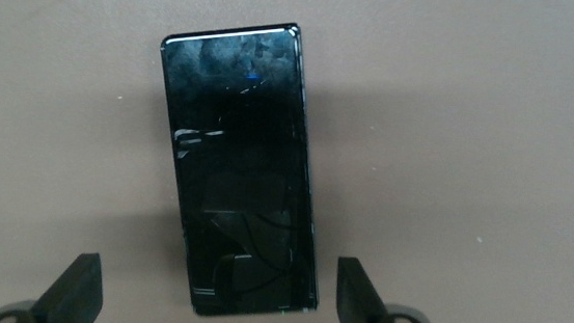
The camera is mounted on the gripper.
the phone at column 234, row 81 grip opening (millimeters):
66
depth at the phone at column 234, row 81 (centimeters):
19.3
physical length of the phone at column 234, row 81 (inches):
5.8
